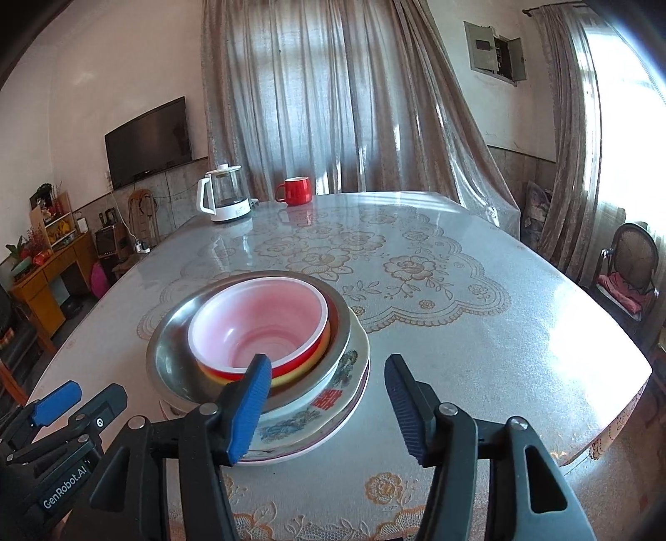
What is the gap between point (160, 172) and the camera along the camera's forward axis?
1718mm

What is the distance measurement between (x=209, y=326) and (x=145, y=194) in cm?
238.0

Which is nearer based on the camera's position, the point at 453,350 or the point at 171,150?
the point at 453,350

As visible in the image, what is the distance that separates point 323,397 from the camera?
17.7 cm

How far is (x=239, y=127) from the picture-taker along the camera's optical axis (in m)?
1.586

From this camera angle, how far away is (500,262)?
1.301 ft

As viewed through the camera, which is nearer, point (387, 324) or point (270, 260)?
point (387, 324)

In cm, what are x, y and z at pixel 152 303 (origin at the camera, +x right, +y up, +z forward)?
(-30.3, -2.1, 37.0)

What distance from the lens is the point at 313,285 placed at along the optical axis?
9.39 inches

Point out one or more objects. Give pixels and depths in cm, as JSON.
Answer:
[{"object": "flowered ceramic bowl", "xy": [329, 395], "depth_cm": 17.6}, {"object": "steel basin", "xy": [175, 358], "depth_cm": 18.3}]

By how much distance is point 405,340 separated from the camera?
0.871 ft

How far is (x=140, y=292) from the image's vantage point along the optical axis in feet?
1.339

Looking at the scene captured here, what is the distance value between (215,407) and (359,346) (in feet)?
0.493

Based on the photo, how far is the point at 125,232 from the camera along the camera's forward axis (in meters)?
1.905

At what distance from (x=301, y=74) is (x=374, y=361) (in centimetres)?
199.1

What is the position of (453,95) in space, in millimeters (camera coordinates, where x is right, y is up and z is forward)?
(938, 1454, 1314)

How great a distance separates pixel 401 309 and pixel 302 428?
0.206 metres

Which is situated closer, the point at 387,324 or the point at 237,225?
the point at 387,324
